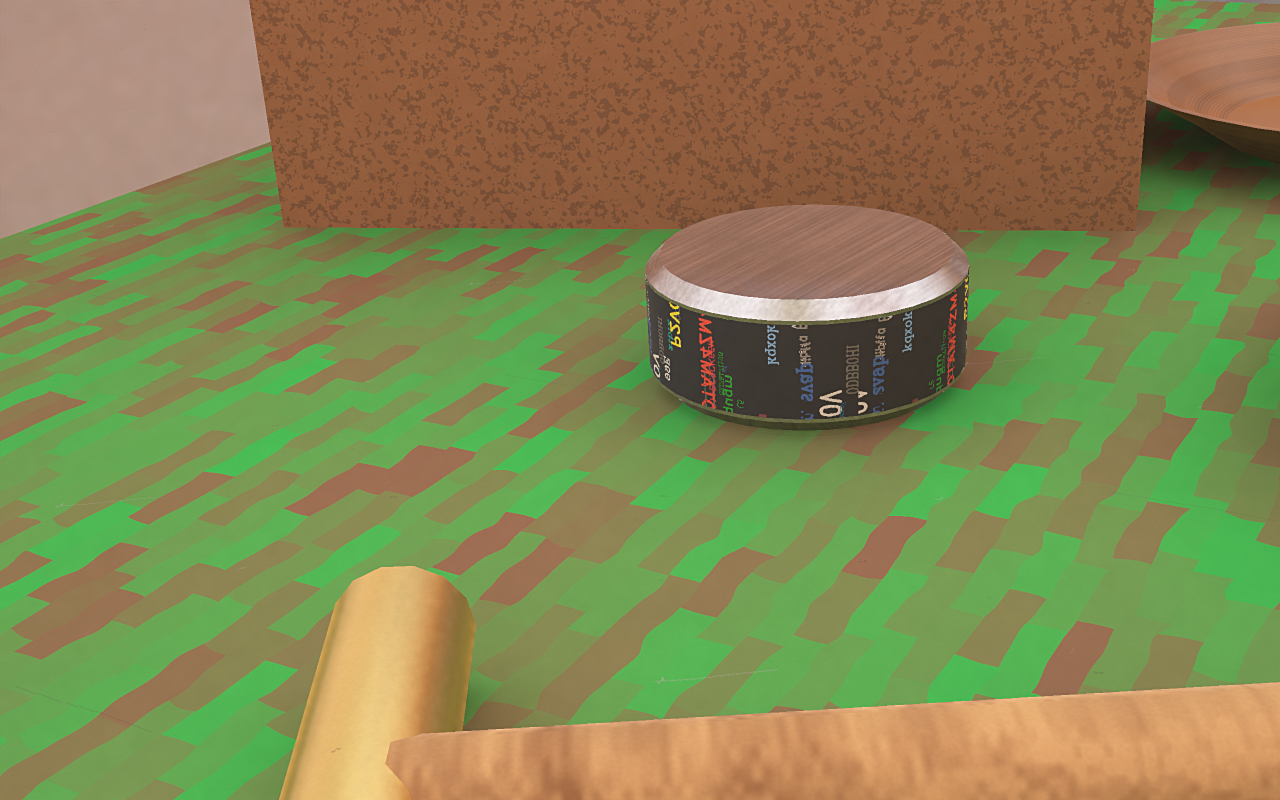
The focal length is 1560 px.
Query: Tell me the distance from the viewpoint to the can at 807,316. I need it in m. Just the number.
Result: 0.38
Query: how far away is the spot at pixel 1204,733 from the camera in this shot
I need it in m. Just the number.
Result: 0.23
Query: Give me the range from the camera to the spot at pixel 809,210. I need it in m. Just the number.
Result: 0.44
